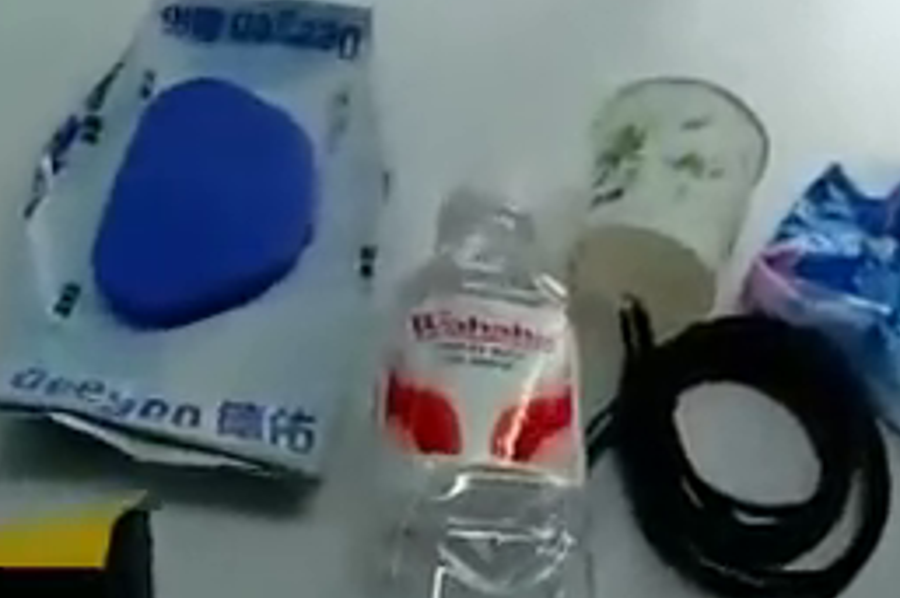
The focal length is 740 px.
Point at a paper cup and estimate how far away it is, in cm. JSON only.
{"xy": [681, 148], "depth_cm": 25.9}
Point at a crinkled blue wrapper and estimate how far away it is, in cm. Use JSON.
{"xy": [859, 264], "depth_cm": 31.1}
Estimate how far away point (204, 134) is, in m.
0.26
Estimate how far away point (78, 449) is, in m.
0.18
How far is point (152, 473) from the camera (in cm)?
18.1
